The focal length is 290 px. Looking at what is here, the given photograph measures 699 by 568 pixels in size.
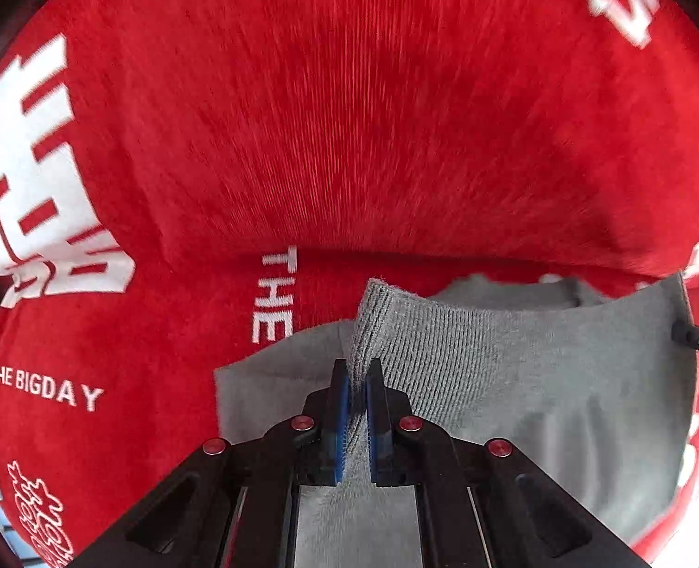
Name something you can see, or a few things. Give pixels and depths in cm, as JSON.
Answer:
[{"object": "red blanket", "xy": [356, 139], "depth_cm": 13.8}, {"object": "grey knit sweater", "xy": [517, 375], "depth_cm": 15.0}]

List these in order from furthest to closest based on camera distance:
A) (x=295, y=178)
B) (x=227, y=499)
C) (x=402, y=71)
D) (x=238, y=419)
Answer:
(x=295, y=178) → (x=238, y=419) → (x=402, y=71) → (x=227, y=499)

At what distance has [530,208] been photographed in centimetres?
16.1

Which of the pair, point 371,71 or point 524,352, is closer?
point 371,71

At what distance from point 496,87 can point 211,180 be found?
0.175 m

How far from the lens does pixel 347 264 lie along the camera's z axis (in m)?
0.244

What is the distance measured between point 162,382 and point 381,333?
0.198 m

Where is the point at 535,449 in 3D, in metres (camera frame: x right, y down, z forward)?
(0.121, 0.108, 0.135)

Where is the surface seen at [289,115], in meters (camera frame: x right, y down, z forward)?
(-0.031, -0.088, 0.129)

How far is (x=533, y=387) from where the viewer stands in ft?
0.492

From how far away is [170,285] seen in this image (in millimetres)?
247

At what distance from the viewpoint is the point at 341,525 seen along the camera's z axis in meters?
0.118

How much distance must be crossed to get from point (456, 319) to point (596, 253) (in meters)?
0.184

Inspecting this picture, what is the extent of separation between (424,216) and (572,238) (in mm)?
135

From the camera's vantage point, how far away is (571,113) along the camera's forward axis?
108mm

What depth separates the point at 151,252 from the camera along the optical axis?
0.799 feet

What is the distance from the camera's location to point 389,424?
0.250ft

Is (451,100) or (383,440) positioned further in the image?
(451,100)
